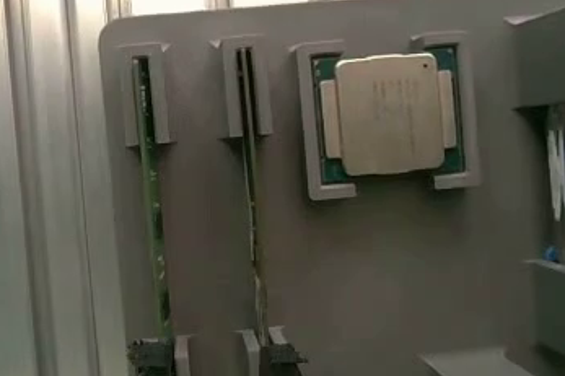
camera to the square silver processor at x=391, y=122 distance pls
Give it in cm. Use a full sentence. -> The square silver processor at x=391, y=122 is at a depth of 23.4 cm.
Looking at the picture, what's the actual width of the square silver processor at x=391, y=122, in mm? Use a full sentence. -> In reality, the square silver processor at x=391, y=122 is 37 mm wide.
